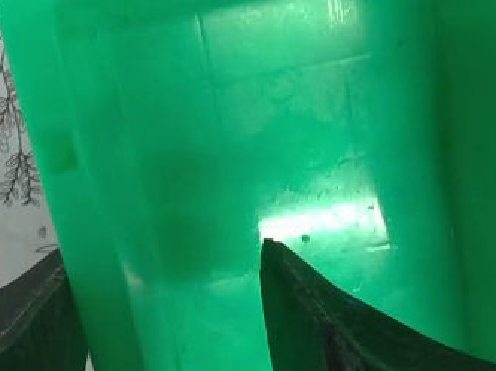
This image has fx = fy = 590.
In which direction and by how much should the end effector translate sideways to align with the green tray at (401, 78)?
2.7 inches to the right
Report the distance the green tray lies ahead of the fingertips along the gripper's heading.
Roughly 2.3 inches
